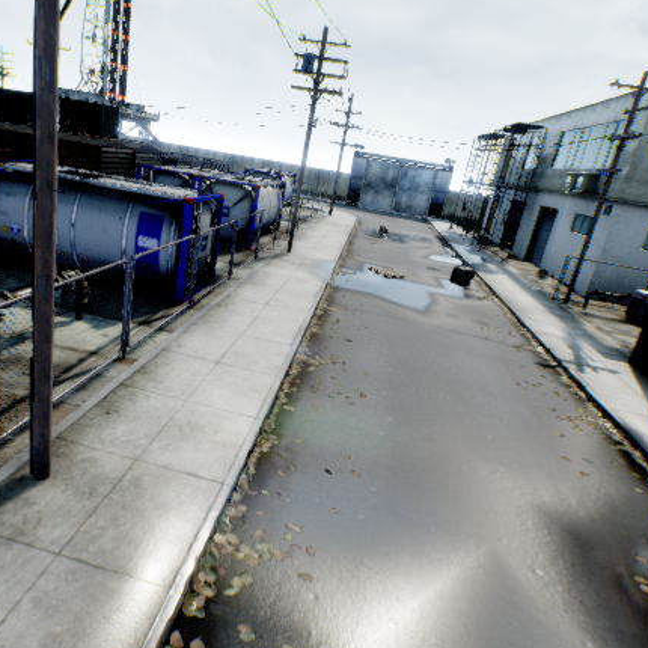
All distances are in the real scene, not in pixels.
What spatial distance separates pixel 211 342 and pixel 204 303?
2.92m

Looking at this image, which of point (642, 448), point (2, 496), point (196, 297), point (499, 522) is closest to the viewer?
point (2, 496)

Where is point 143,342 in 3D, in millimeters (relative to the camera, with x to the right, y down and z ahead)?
(-4155, 420, 10733)

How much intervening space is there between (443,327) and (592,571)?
10354 millimetres

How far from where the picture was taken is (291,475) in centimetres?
776

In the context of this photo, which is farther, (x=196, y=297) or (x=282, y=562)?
(x=196, y=297)

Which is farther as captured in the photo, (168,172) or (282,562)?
(168,172)

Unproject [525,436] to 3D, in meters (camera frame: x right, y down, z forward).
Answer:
(4.15, 2.33, 10.67)

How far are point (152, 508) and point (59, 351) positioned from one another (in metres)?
5.01

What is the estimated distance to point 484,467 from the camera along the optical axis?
9171 millimetres

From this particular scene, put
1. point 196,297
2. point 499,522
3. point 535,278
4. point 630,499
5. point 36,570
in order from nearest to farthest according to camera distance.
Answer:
point 36,570
point 499,522
point 630,499
point 196,297
point 535,278

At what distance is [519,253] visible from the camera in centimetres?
3680

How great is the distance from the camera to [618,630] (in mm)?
6370

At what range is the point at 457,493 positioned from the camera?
8266 millimetres

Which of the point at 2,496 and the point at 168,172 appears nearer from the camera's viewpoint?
the point at 2,496

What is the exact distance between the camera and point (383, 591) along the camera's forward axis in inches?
239

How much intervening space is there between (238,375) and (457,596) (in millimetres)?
5648

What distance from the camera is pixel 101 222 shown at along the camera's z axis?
1315cm

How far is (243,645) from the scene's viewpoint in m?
5.03

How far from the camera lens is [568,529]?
8017 millimetres

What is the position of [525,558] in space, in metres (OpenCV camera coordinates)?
(2.76, 3.25, 7.19)

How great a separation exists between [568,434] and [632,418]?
87.0 inches

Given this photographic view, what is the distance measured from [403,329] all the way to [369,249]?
582 inches
